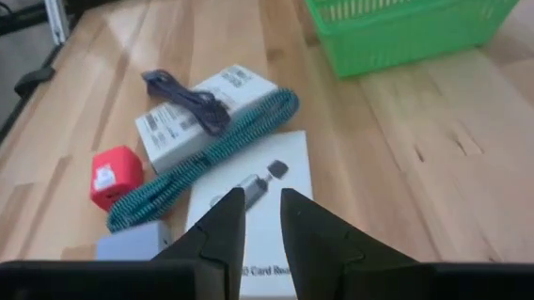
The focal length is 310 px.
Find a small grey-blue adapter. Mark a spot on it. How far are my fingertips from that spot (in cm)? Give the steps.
Where the fingertips would meet: at (263, 198), depth ≈ 10.9 cm
Small grey-blue adapter: at (129, 244), depth ≈ 19.4 cm
Ahead = object depth - fingertip depth = 19.4 - 10.9 = 8.5 cm
Right of the fingertips ≈ -7.7 cm
Down from the fingertips ≈ 4.4 cm
Total distance = √(ahead² + right² + down²) = √(8.5² + (-7.7)² + 4.4²) = 12.3 cm
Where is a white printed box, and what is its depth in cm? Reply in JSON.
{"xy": [191, 117], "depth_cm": 25.2}
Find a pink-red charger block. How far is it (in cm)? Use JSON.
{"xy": [114, 177], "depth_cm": 22.8}
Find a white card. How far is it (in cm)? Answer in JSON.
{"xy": [256, 197], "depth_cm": 20.3}
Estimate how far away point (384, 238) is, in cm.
18.0
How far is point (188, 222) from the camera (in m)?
0.205
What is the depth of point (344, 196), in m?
0.203
